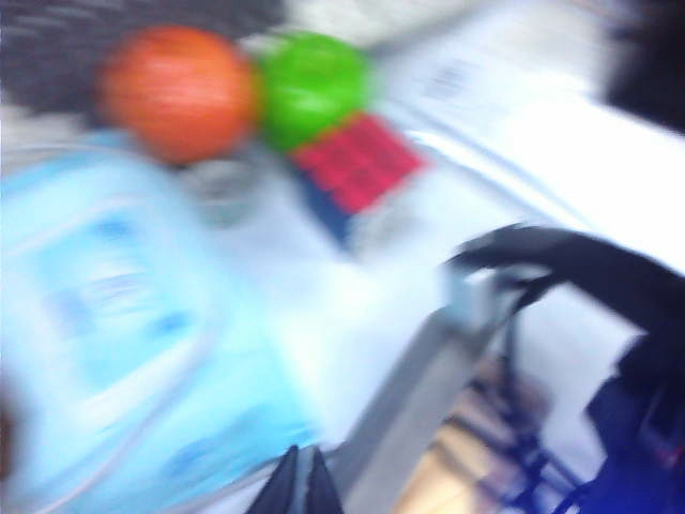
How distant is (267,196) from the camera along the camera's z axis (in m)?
0.328

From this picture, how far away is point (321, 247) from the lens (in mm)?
313

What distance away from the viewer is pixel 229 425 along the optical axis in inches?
9.01

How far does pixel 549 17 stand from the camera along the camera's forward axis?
40.2 cm

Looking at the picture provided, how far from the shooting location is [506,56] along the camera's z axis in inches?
15.01

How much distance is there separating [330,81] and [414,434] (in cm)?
20.6

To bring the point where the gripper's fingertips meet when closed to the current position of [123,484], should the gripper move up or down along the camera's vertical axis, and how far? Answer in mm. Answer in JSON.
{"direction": "down", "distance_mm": 60}

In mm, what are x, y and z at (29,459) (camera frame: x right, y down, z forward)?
(-142, 89, 215)

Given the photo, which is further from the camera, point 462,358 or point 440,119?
point 440,119

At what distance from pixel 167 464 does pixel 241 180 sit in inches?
6.78

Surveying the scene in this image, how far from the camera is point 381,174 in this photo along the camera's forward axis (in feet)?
0.888

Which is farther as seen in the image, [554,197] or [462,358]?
[554,197]

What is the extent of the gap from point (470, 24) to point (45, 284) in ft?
1.164

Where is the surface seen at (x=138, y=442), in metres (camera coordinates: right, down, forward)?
(-0.095, 0.082, 0.218)

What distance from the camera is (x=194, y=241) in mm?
267

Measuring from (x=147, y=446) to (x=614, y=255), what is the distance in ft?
0.685

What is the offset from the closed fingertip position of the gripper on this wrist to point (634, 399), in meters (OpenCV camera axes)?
(0.098, 0.007, 0.059)

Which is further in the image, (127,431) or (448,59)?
(448,59)

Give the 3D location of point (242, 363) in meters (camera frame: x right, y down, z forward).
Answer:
(-0.054, 0.052, 0.240)

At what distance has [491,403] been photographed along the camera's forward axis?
0.888 ft

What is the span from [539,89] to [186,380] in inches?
12.56

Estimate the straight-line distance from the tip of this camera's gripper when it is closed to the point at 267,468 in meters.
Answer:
0.176

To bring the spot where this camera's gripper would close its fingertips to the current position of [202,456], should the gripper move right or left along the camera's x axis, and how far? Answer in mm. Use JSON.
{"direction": "left", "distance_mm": 59}

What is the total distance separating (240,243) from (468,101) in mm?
198

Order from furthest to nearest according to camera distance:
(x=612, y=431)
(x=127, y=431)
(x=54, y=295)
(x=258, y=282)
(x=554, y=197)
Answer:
(x=554, y=197) → (x=258, y=282) → (x=54, y=295) → (x=127, y=431) → (x=612, y=431)

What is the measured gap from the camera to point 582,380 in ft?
0.924

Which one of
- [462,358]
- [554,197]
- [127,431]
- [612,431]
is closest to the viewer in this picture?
[612,431]
